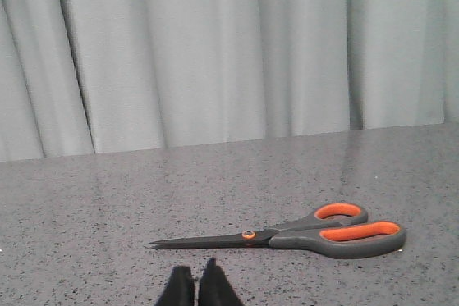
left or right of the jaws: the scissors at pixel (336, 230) Confirmed: right.
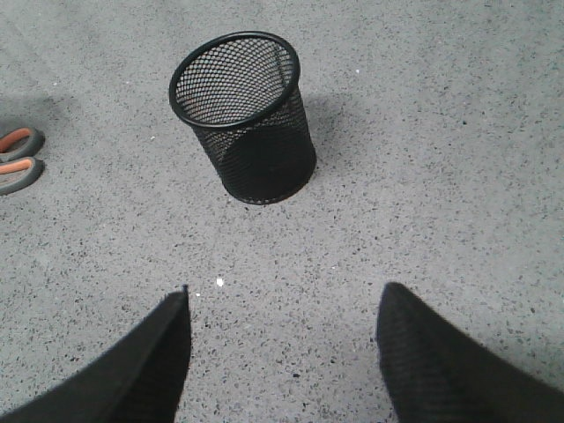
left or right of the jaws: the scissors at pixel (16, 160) Confirmed: left.
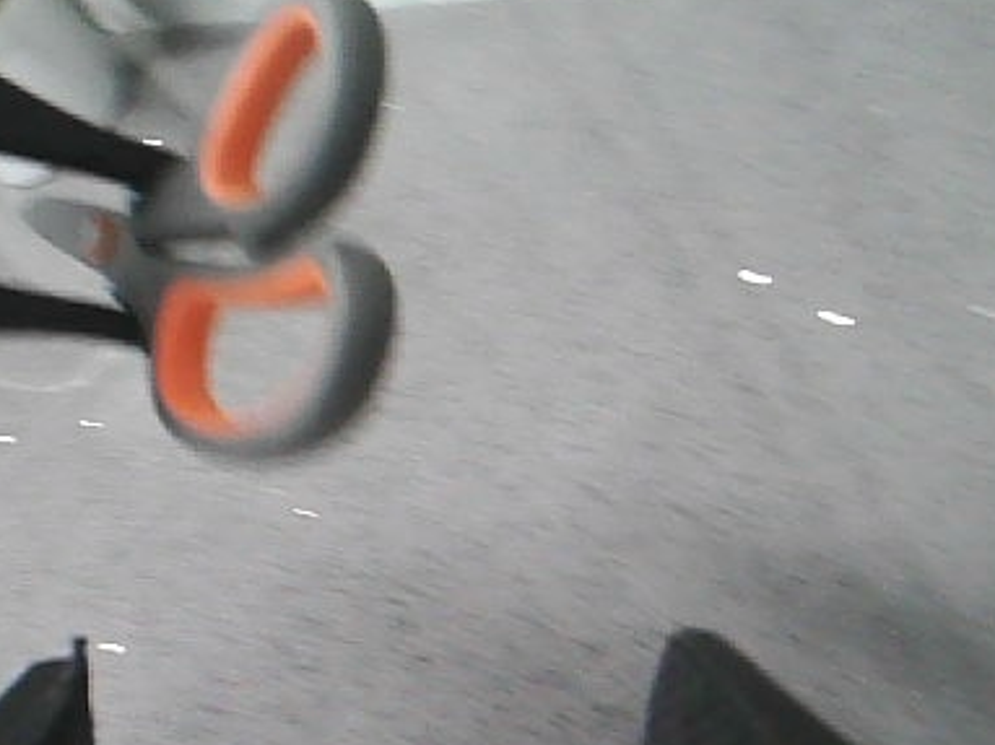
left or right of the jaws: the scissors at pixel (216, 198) Confirmed: left.
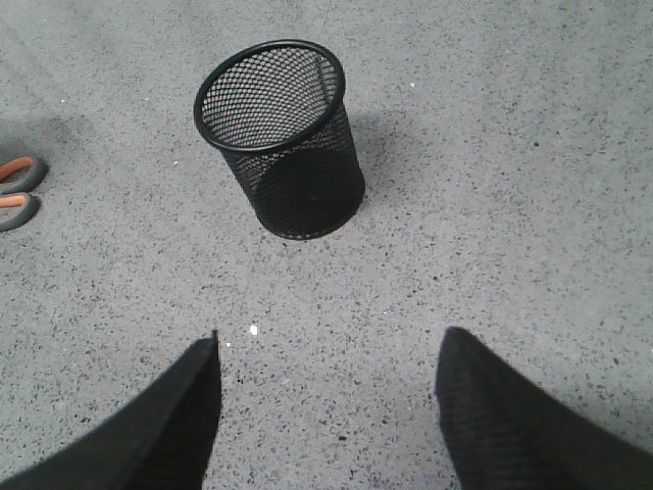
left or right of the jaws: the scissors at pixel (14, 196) Confirmed: left.
